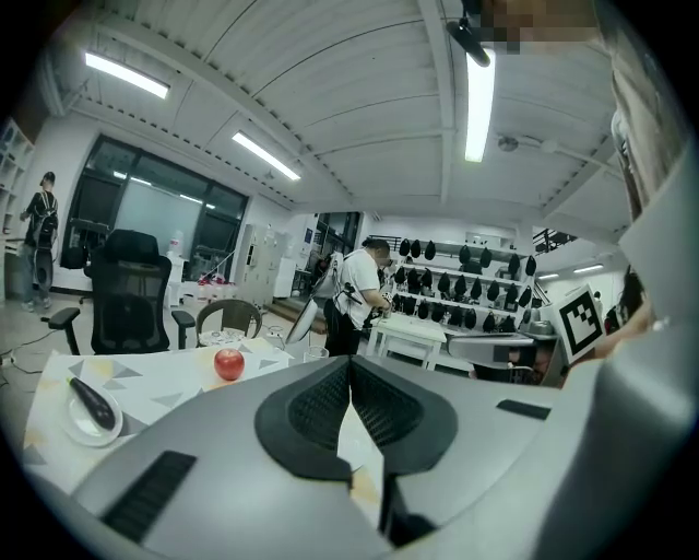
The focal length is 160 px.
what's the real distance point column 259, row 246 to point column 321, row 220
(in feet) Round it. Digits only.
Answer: 9
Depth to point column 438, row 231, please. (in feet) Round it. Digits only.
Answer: 20
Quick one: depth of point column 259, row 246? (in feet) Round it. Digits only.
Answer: 11
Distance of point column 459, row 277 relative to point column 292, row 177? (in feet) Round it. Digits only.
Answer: 10
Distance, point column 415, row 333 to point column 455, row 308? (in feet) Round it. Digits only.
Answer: 4
